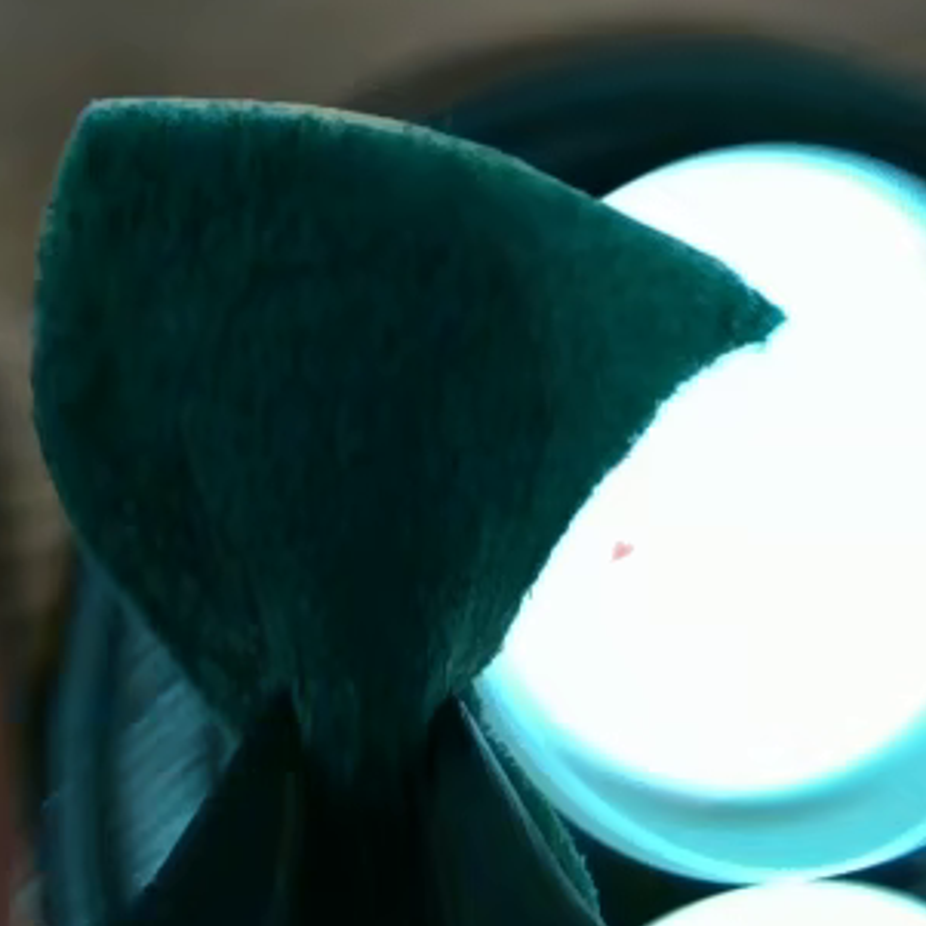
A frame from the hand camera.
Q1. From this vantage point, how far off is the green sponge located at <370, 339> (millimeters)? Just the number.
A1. 88

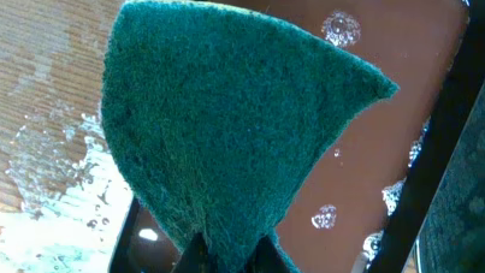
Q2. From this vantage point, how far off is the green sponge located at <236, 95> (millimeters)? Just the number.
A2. 89

